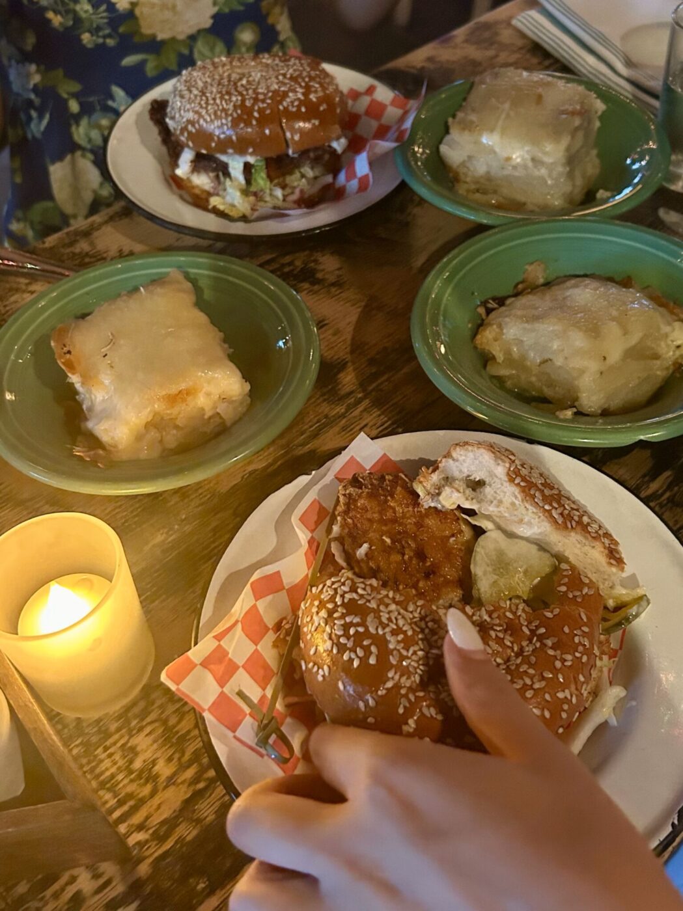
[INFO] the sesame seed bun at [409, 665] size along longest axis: 12cm.
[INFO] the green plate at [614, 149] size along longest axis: 17cm.
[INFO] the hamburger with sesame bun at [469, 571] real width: 13cm.
